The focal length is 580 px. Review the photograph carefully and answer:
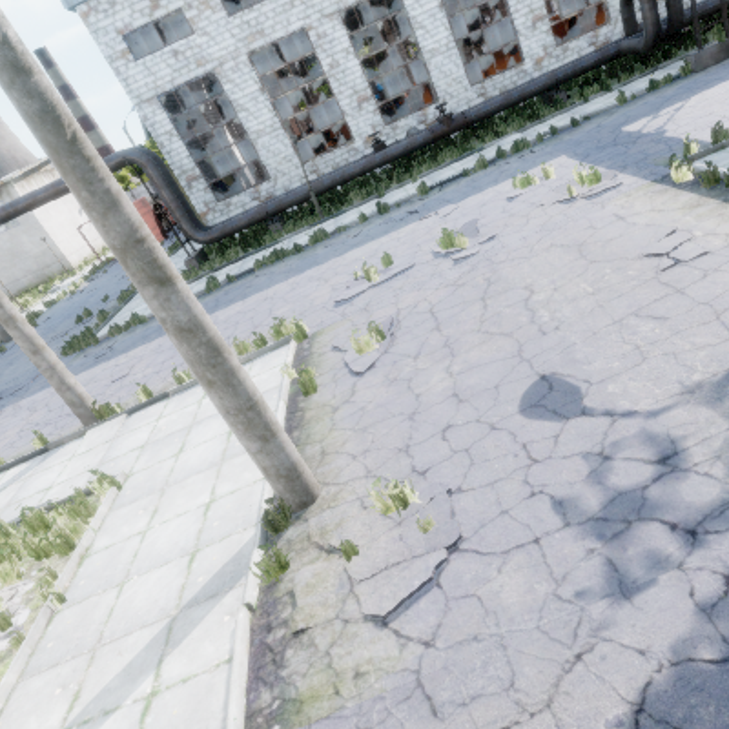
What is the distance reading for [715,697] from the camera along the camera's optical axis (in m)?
3.46

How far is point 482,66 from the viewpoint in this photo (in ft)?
99.8

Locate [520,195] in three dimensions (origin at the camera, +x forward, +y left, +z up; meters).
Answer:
(15.15, -4.18, 4.47)

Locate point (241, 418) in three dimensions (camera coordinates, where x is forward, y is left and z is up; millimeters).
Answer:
(6875, 1359, -618)

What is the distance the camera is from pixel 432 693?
4465mm

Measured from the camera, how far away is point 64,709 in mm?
6349

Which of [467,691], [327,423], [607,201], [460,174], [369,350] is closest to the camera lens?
[467,691]

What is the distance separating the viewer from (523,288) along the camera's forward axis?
1008 cm

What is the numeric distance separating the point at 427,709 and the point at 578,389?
405 centimetres

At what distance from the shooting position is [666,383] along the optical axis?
6.21 meters

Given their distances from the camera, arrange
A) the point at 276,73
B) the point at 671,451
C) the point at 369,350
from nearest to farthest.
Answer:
the point at 671,451
the point at 369,350
the point at 276,73

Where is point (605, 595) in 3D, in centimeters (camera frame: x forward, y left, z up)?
(443, -194, -185)

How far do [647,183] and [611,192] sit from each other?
78 centimetres

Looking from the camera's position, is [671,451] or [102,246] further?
[102,246]

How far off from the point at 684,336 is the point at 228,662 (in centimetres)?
625

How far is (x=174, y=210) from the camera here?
25.7 metres

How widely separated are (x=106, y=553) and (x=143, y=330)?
13106 mm

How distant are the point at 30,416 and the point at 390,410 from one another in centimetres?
1295

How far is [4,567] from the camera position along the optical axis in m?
9.00

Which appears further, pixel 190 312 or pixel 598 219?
pixel 598 219

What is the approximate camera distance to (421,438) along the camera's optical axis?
24.8ft

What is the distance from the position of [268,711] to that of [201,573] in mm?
2509

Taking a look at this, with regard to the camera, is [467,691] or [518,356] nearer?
[467,691]
